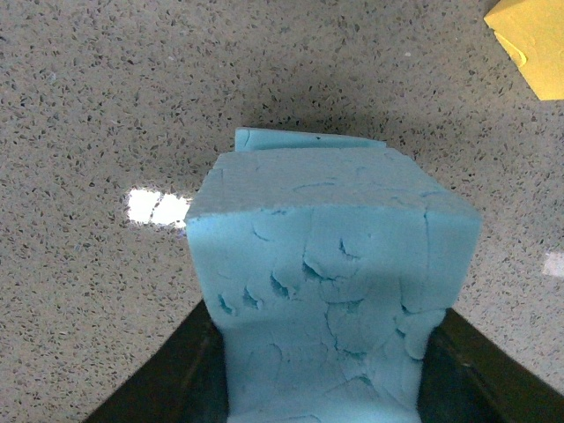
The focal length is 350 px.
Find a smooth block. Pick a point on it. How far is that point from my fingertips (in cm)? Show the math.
Where the fingertips would meet: at (317, 280), depth ≈ 10.2 cm
Smooth block: at (331, 253), depth ≈ 7.0 cm
Forward = object depth − fingertip depth = 7.0 − 10.2 = -3.2 cm
Right of the fingertips ≈ 0.0 cm
Down from the fingertips ≈ -1.1 cm
Straight-line distance = √(forward² + right² + down²) = √((-3.2)² + 0.0² + (-1.1)²) = 3.4 cm
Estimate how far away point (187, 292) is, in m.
0.205
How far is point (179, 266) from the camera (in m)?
0.200
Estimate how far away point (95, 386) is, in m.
0.213
